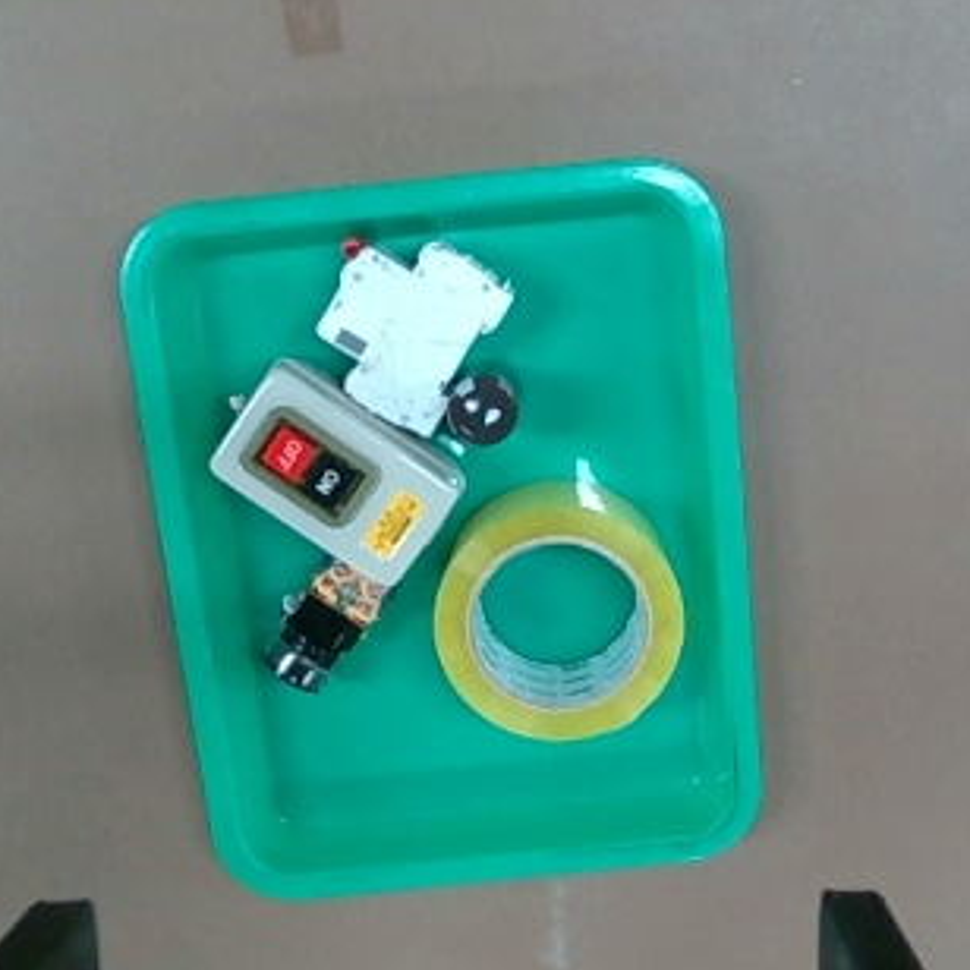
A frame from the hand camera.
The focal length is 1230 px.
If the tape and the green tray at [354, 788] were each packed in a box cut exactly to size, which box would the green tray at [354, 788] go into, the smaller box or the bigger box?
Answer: The bigger box
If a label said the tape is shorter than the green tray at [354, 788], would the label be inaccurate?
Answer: No
